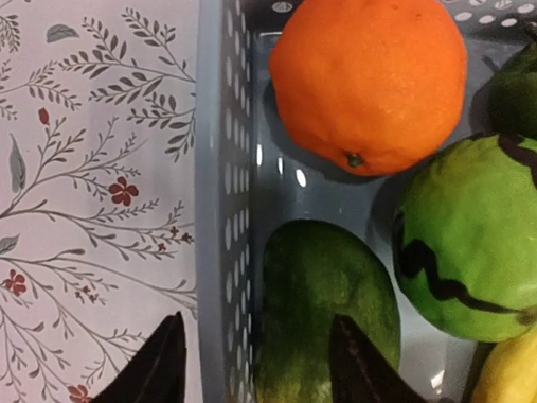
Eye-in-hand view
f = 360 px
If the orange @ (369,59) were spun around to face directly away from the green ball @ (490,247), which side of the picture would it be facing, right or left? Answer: Left.
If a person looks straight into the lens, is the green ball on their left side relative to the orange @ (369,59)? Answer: Yes.
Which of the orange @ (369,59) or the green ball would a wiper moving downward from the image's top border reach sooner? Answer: The orange.
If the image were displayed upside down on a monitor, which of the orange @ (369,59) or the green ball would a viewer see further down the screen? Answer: The orange.
